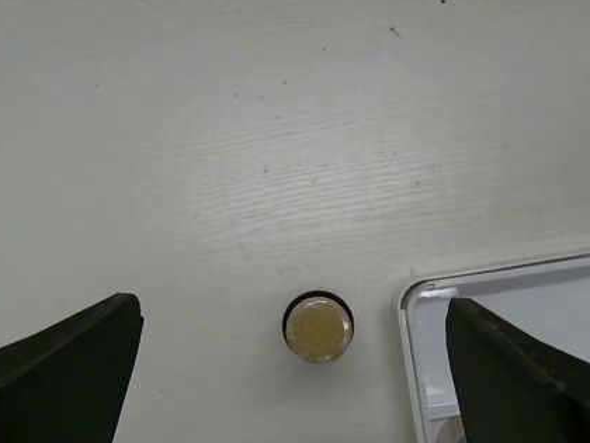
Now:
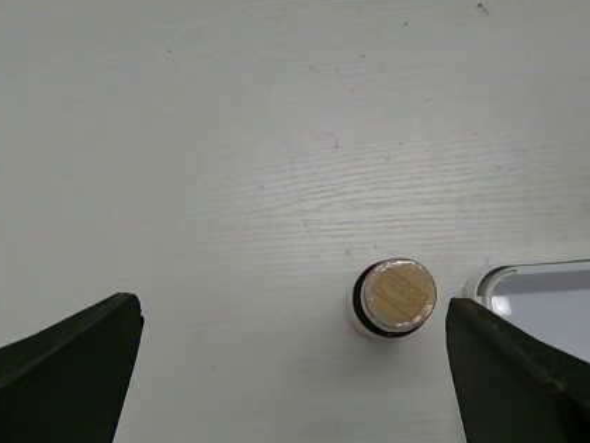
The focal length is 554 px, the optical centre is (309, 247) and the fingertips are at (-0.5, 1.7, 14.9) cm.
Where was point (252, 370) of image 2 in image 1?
[198, 389]
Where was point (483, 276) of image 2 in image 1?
[408, 288]
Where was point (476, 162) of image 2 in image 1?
[397, 179]
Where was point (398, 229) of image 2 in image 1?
[327, 247]
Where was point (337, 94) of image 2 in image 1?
[263, 121]
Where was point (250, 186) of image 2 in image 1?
[185, 214]
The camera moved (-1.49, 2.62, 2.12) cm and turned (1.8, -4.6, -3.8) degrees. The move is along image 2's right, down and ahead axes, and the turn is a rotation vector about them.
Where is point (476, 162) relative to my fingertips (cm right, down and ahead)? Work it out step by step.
Match in image 1: (397, 179)
Lens distortion: small
With the camera's turn undone = (397, 179) rotated by (-1.8, 4.6, 3.8) degrees = (447, 203)
Parallax in y = 203 - 162 = 41 px
Pixels from centre = 203 - 247 = -44 px
Depth = (focal length * move down - pixels from centre * move ahead) / parallax = (554 * 2.62 - (-44) * 2.12) / 41 = (1451.48 - (-93.28)) / 41 = 1544.76 / 41 = 37.7 cm
Right of the camera = (x - centre x) * depth / focal length = (476 - 309) * 37.7 / 554 = 11.4 cm
Down from the camera = (y - centre y) * depth / focal length = (162 - 247) * 37.7 / 554 = -5.8 cm
From the fingertips = (right, down, depth) - fingertips = (11.4, -5.8, 37.7) - (-0.5, 1.7, 14.9) = (11.9, -7.5, 22.8) cm
Between the fingers? no
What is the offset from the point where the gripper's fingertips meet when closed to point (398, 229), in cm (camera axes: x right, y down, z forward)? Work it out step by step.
Match in image 1: (327, 247)
Lens distortion: small
With the camera's turn undone = (327, 247) rotated by (-1.8, 4.6, 3.8) degrees = (371, 267)
Parallax in y = 267 - 229 = 38 px
Pixels from centre = 267 - 247 = 20 px
Depth = (focal length * move down - pixels from centre * move ahead) / parallax = (554 * 2.62 - 20 * 2.12) / 38 = (1451.48 - 42.4) / 38 = 1409.08 / 38 = 37.1 cm
Right of the camera = (x - centre x) * depth / focal length = (398 - 309) * 37.1 / 554 = 6.0 cm
Down from the camera = (y - centre y) * depth / focal length = (229 - 247) * 37.1 / 554 = -1.2 cm
From the fingertips = (right, down, depth) - fingertips = (6.0, -1.2, 37.1) - (-0.5, 1.7, 14.9) = (6.5, -2.9, 22.2) cm
Between the fingers? no
